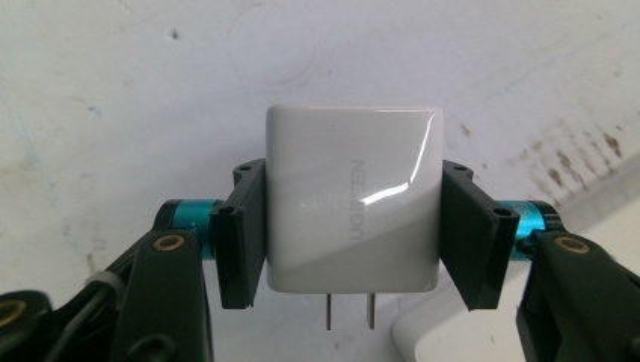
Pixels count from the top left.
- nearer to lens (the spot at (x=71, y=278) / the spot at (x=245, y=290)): the spot at (x=245, y=290)
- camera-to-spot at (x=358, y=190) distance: 93 mm
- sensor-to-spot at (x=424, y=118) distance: 92 mm
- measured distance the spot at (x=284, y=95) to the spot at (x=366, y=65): 51 mm
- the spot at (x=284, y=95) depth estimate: 179 mm
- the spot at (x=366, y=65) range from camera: 188 mm
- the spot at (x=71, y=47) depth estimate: 170 mm
